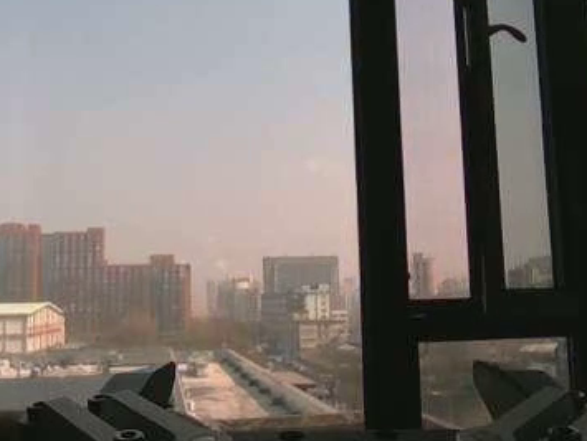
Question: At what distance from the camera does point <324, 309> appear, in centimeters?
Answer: Roughly 140.5 centimeters.

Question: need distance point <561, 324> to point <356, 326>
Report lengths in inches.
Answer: roughly 19.6 inches

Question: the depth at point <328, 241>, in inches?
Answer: 56.2 inches, roughly.

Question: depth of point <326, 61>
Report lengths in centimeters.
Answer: I'd estimate 147.9 centimeters.

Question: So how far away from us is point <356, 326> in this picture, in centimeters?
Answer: It's 141.8 centimeters away.

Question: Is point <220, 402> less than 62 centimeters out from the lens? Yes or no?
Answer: No

